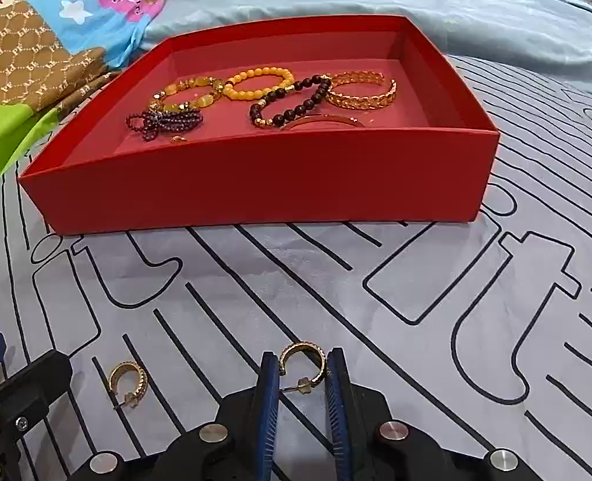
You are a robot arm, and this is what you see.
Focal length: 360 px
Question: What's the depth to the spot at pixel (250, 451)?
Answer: ~0.068 m

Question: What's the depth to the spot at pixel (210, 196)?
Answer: ~0.160 m

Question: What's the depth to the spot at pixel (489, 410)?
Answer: ~0.102 m

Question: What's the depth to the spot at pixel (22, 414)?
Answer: ~0.082 m

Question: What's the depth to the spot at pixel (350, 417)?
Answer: ~0.078 m

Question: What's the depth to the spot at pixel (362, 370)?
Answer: ~0.120 m

